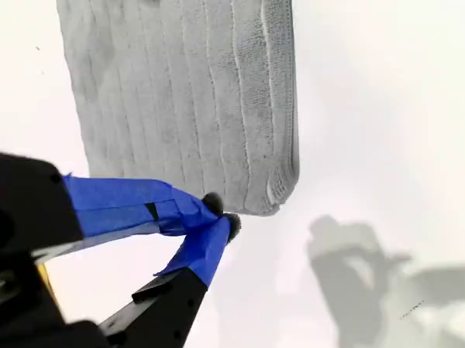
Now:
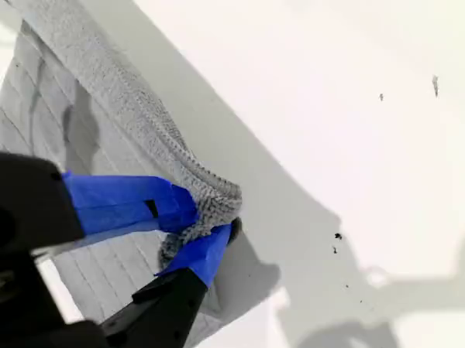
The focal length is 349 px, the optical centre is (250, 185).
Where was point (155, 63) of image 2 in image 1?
out of view
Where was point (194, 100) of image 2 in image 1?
out of view
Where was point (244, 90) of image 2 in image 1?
out of view
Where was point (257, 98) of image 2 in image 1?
out of view
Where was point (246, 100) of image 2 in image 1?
out of view
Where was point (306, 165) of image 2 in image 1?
out of view
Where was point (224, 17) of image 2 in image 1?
out of view
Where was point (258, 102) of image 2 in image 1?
out of view
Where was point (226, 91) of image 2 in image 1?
out of view
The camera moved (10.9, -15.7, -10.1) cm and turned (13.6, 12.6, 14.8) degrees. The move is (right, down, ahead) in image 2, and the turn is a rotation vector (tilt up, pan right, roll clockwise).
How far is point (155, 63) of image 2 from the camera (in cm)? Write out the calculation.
Match in image 1: out of view, so can't triangulate
Estimated depth ≈ 21.8 cm
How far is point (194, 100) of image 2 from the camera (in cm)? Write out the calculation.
Match in image 1: out of view, so can't triangulate
Estimated depth ≈ 20.7 cm
